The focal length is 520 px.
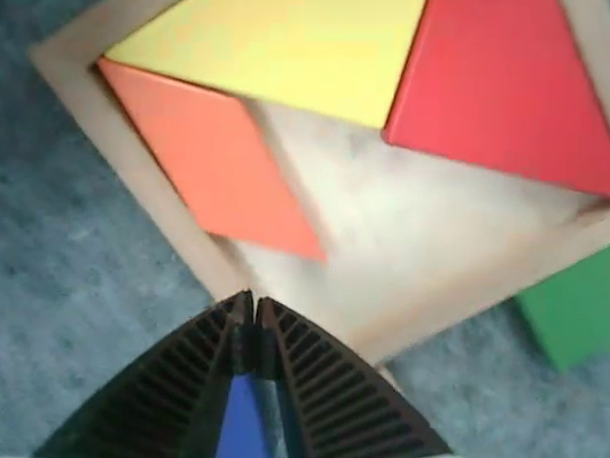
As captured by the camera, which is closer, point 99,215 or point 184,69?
point 184,69

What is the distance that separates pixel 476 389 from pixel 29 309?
14.6 centimetres

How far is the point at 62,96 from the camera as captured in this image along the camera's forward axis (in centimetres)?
12.8

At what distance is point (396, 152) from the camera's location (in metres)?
0.144

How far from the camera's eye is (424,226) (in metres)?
0.153

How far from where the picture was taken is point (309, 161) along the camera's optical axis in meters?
0.143

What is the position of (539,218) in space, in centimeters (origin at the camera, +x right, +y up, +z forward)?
(6.7, 0.3, 15.3)

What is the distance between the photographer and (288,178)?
0.145 m

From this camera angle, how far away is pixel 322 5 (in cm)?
12.2

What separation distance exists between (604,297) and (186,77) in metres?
0.134

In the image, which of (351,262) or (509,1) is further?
(351,262)

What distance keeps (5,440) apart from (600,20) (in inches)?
8.46

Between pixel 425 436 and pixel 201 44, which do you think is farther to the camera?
pixel 201 44

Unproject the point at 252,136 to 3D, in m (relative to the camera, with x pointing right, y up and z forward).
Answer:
(-0.014, 0.024, 0.136)

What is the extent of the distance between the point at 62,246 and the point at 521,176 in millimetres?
130

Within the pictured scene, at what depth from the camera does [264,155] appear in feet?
0.453

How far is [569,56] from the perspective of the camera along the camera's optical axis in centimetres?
13.0

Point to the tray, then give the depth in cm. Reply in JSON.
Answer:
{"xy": [71, 72], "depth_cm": 12.6}
